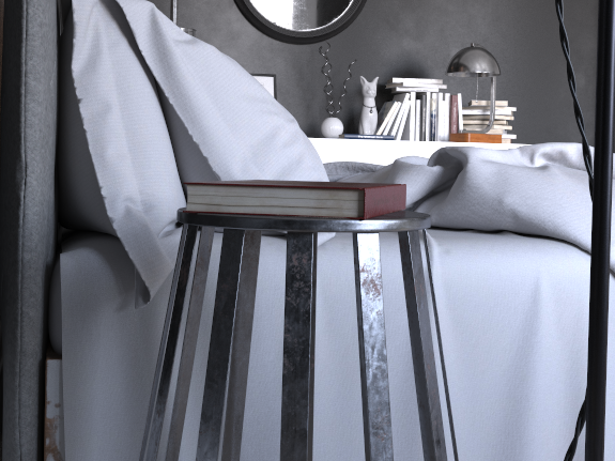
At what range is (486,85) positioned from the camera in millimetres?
6185

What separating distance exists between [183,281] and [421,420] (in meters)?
0.52

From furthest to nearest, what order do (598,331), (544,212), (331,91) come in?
(331,91)
(544,212)
(598,331)

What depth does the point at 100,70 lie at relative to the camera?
1.95 metres

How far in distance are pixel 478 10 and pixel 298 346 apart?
5200mm

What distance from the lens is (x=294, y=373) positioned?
1.31 m

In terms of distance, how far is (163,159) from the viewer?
1992mm

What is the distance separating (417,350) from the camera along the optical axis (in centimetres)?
164

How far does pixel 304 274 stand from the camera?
52.1 inches

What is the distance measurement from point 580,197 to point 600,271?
1656 millimetres

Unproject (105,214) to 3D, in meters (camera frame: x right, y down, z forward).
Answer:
(-0.41, -0.03, 1.93)

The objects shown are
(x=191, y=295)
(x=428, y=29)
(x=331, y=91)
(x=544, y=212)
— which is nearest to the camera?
(x=191, y=295)

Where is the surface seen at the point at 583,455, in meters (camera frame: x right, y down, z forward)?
(0.61, 0.50, 2.15)

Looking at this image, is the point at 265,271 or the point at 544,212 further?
the point at 544,212

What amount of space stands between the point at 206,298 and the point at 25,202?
15.9 inches

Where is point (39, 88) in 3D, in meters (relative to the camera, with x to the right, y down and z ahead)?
(-0.52, -0.27, 1.82)

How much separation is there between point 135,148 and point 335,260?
18.8 inches

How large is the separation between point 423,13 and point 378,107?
679mm

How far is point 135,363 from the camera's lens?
1.89 metres

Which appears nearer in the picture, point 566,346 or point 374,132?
point 566,346

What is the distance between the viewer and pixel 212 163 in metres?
2.05

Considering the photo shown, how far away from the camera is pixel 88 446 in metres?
1.89

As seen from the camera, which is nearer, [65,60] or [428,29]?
[65,60]
